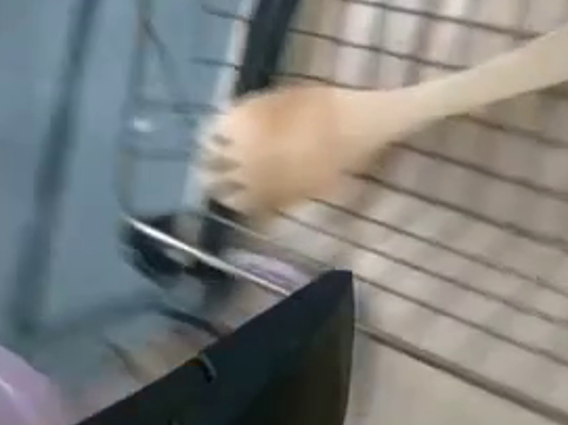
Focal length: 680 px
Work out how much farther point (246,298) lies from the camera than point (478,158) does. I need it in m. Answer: 0.082
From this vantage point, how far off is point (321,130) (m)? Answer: 0.345
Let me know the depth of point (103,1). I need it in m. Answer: 1.845
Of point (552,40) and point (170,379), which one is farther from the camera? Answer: point (552,40)
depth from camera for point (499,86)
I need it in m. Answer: 0.306
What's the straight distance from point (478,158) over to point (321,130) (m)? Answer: 0.094
